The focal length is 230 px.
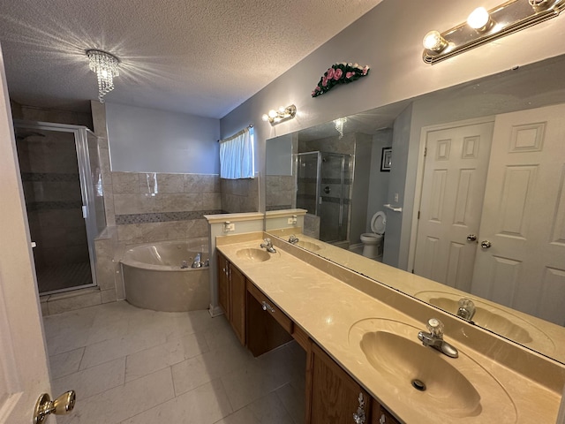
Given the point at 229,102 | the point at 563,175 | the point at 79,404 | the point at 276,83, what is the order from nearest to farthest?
the point at 563,175
the point at 79,404
the point at 276,83
the point at 229,102

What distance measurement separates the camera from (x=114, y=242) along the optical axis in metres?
2.91

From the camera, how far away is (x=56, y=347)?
1981mm

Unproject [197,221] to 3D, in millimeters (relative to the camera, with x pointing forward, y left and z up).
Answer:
(3807, 1416, -154)

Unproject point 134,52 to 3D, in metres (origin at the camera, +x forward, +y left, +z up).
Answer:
(1.84, 1.19, 1.28)

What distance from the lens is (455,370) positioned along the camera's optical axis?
85cm

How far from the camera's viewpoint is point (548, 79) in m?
0.80

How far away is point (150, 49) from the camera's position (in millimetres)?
1798

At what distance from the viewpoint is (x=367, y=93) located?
140cm

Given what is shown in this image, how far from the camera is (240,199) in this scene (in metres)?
3.19

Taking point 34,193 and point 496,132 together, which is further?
point 34,193

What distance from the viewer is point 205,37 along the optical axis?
1.63 meters

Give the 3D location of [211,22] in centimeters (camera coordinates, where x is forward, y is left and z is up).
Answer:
(148, 46, 123)

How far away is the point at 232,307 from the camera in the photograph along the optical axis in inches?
80.2

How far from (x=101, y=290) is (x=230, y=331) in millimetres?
1685

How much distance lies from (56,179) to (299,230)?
365 centimetres

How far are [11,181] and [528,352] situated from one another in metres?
1.58

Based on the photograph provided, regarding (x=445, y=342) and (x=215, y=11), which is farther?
(x=215, y=11)

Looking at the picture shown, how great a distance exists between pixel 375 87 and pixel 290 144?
0.98m

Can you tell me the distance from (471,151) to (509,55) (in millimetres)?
356

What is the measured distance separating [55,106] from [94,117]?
73 centimetres

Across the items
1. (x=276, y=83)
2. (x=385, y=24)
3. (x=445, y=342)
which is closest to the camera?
(x=445, y=342)

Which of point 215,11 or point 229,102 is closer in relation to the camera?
point 215,11
